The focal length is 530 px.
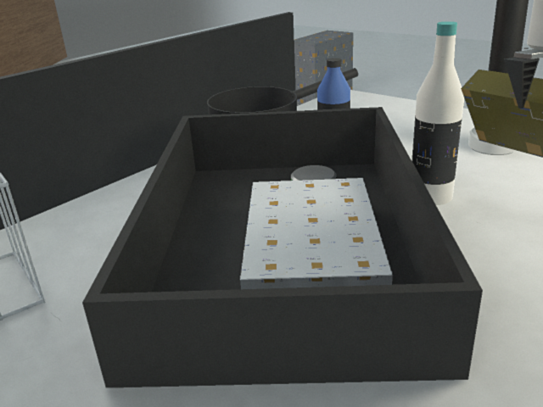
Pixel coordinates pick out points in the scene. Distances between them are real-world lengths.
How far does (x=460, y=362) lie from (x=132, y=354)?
13.78 inches

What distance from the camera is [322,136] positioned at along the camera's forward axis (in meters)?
1.065

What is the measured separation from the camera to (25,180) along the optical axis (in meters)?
1.133

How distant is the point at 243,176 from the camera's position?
106.9 cm

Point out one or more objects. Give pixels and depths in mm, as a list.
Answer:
- bottle (439, 119): 853 mm
- box (312, 236): 740 mm

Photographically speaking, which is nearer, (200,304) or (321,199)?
(200,304)

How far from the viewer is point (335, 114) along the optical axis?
3.422ft

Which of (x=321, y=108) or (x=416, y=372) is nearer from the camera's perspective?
(x=416, y=372)

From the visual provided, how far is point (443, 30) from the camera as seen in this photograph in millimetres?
813

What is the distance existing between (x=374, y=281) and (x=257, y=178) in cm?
45.7

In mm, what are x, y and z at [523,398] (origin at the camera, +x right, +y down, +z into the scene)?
(261, 202, 545)

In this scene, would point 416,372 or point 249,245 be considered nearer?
point 416,372

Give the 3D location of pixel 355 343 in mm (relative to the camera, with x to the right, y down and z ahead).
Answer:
(88, 147, 552)

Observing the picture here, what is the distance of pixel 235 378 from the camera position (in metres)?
0.579

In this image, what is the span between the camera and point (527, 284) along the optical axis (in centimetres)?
71.3

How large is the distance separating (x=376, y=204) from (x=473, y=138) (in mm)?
338

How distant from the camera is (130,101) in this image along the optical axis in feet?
4.201

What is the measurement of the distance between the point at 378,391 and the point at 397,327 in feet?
0.259
